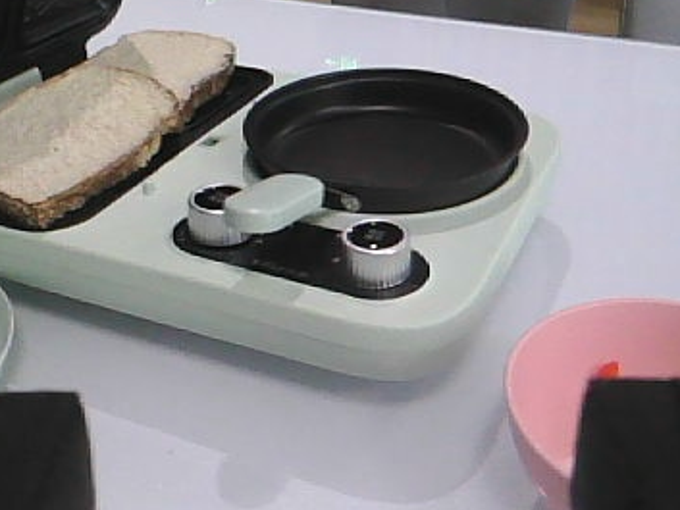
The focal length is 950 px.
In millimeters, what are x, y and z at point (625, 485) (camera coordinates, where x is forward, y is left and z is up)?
(87, -25, -20)

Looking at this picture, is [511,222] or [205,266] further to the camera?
[511,222]

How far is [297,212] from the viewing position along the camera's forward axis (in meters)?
0.428

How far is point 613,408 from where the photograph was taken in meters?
0.093

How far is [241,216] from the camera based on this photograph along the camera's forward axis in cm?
41.1

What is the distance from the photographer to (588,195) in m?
0.626

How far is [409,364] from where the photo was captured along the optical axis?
0.423 m

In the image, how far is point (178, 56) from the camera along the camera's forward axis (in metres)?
0.646

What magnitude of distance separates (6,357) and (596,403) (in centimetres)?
40.7

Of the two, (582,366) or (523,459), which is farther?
(582,366)

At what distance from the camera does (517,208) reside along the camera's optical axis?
492mm

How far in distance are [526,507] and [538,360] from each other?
0.060 m

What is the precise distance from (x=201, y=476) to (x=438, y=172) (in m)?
0.219

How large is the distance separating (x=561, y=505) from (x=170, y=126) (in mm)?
315

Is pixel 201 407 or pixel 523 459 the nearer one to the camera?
pixel 523 459

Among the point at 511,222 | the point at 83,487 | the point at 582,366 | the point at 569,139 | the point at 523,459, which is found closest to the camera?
the point at 83,487

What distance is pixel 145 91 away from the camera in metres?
0.566

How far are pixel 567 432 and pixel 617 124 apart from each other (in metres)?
0.377

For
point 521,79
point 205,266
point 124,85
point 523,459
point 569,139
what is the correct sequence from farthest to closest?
point 521,79 > point 569,139 > point 124,85 > point 205,266 > point 523,459

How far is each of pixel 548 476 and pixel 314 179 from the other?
6.89 inches

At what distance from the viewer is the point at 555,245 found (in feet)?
1.887

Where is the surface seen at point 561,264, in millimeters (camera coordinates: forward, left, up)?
(556, -128, -5)

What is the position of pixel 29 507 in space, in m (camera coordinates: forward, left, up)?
(0.078, 0.025, -0.020)
